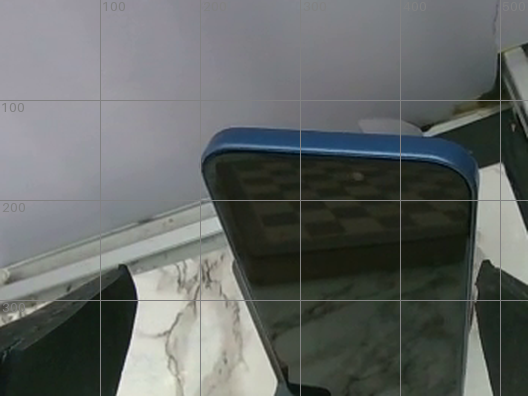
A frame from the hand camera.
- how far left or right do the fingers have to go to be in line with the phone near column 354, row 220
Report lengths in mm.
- Right 13 mm.
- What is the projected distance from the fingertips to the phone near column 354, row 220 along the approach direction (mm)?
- 16 mm.
